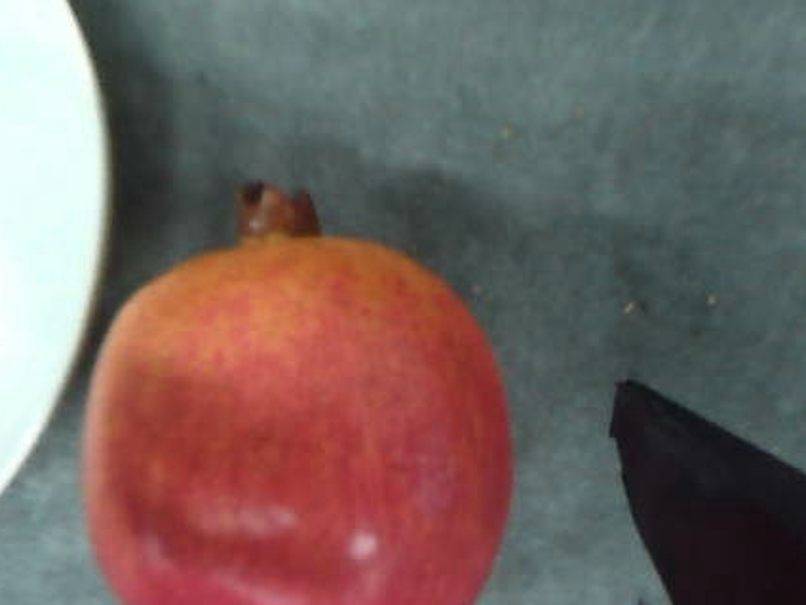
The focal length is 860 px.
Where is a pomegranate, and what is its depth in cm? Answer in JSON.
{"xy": [299, 446], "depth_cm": 12.4}
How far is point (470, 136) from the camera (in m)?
0.194
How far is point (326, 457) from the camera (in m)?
0.123
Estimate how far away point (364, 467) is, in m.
0.124
